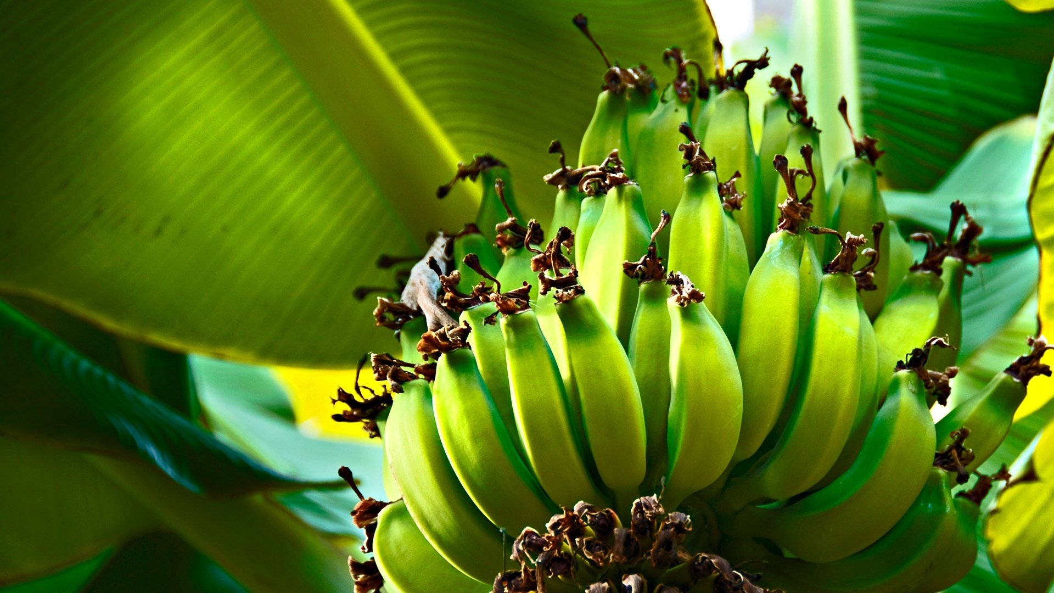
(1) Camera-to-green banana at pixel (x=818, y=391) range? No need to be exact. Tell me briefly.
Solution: About 620 millimetres.
